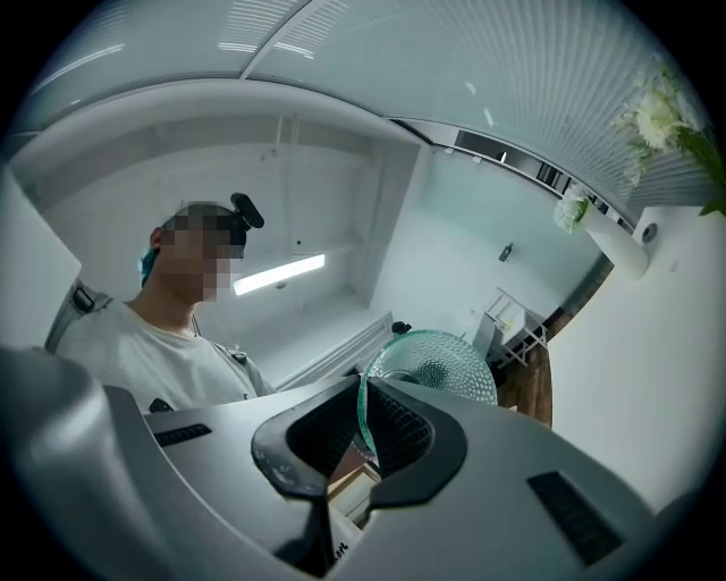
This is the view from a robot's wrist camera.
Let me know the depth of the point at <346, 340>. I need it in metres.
roughly 2.573 metres
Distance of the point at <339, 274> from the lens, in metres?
roughly 3.559 metres
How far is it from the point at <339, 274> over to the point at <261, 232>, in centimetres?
roughly 180.6 centimetres
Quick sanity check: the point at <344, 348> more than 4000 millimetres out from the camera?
no
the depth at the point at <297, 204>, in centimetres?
roughly 218.1 centimetres
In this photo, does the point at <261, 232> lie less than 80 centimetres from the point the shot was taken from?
no
